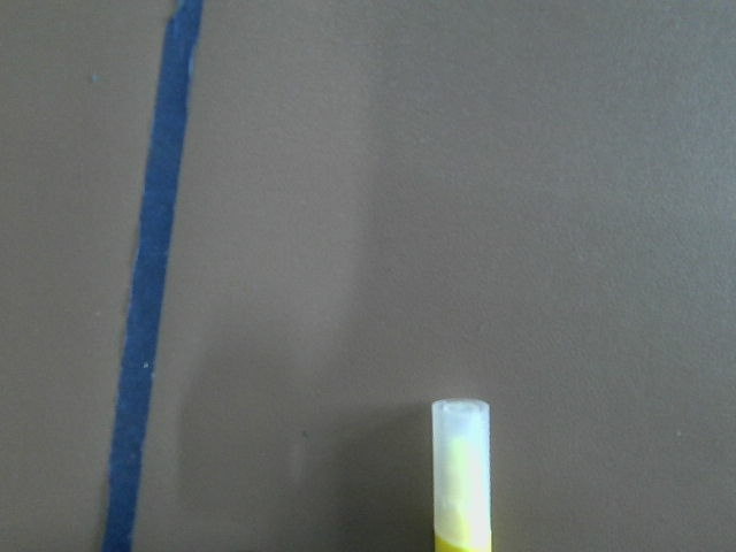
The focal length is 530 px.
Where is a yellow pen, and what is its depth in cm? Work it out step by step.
Position in the image: (461, 420)
Edges: (434, 475), (489, 475)
Size in the image = 489 - 434 = 55 px
True size ≈ 1.6 cm
Depth = focal length * true size / size in the image = 530 * 1.6 / 55 = 15.4 cm
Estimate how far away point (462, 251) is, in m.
0.15
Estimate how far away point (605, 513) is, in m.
0.15
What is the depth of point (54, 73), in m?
0.15
